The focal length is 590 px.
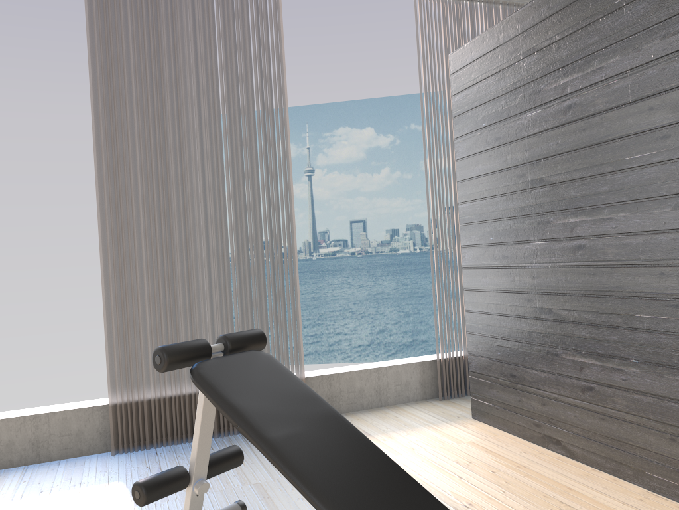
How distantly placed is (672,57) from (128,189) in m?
2.65

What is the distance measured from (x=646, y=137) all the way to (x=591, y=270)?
1.96ft

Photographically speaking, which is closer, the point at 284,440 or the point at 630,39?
the point at 284,440

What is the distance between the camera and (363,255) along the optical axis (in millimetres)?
32943

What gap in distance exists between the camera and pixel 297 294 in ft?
11.7

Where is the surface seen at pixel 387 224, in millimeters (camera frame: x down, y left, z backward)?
(-1716, -2675, -32721)

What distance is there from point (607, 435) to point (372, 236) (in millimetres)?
30409

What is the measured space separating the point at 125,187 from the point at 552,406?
8.17 ft

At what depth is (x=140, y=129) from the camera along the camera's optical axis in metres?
3.28

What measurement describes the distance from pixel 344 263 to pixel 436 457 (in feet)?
99.4

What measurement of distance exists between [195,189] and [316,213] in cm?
3006

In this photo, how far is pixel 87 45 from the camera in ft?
10.5

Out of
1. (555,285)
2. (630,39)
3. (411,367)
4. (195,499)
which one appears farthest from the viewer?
(411,367)

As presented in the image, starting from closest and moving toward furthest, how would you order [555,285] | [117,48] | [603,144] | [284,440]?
[284,440] → [603,144] → [555,285] → [117,48]

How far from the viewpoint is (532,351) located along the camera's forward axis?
9.55ft

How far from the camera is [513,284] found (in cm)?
302

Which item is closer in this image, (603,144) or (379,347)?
(603,144)

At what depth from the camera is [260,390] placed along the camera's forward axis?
1.82m

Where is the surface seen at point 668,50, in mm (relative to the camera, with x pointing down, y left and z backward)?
(-736, -1185, -2121)

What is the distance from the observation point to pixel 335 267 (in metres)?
33.2

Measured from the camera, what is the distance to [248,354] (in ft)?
6.53

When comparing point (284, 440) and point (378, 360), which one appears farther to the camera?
point (378, 360)

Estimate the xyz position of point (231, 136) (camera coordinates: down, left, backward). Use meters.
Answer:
(-0.70, 0.64, -3.49)
